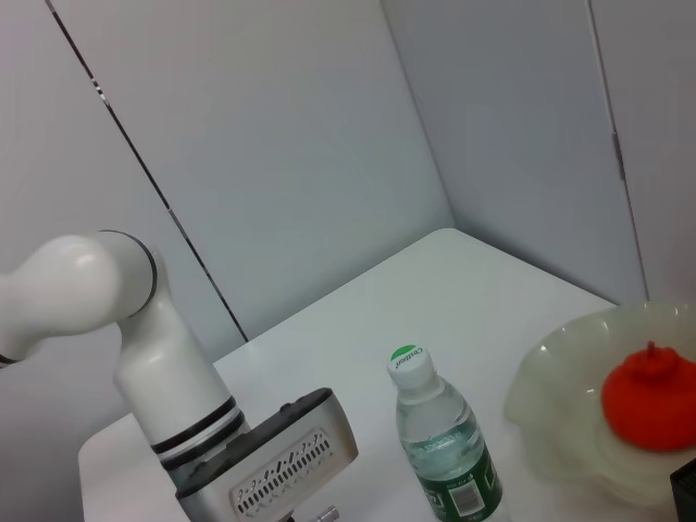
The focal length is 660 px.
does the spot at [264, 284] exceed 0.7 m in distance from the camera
yes
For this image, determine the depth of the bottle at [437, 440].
approximately 0.478 m
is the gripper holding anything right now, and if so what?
nothing that can be seen
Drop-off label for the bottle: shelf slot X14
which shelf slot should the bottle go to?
The bottle should go to shelf slot X14.
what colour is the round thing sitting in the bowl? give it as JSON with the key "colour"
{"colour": "red"}
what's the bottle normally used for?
It's used for holding drinking water.
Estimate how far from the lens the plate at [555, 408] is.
approximately 0.588 m
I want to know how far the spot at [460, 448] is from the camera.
approximately 0.482 m
